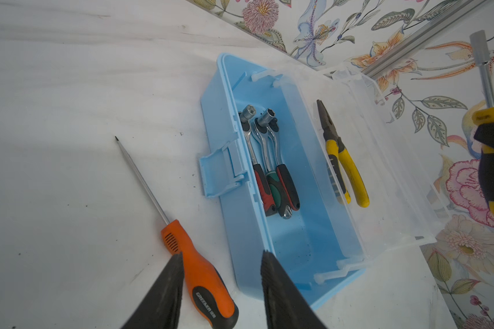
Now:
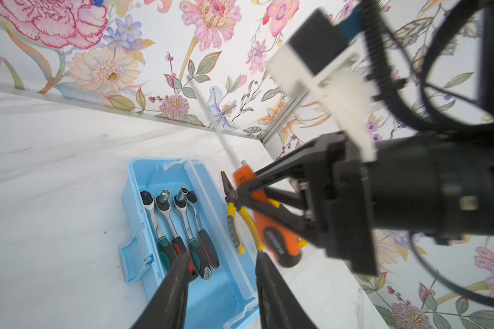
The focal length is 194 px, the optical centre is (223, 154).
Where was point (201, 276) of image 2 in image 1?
[280, 214]
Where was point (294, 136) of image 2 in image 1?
[396, 89]
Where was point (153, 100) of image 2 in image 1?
out of view
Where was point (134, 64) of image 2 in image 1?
out of view
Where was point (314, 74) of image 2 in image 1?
moved
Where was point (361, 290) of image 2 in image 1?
[436, 287]
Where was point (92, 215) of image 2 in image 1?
[169, 111]
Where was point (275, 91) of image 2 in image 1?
[398, 16]
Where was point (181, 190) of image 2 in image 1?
[267, 112]
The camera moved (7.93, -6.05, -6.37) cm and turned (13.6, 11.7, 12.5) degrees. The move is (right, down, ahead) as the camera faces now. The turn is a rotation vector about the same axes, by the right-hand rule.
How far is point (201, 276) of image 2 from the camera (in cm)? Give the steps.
Match in image 1: (280, 214)
Lens distortion: small, but non-square pixels can throw off triangulation
Estimated depth ≈ 31.0 cm
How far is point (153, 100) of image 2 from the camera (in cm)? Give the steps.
Match in image 1: out of view, so can't triangulate
Estimated depth ≈ 54.3 cm
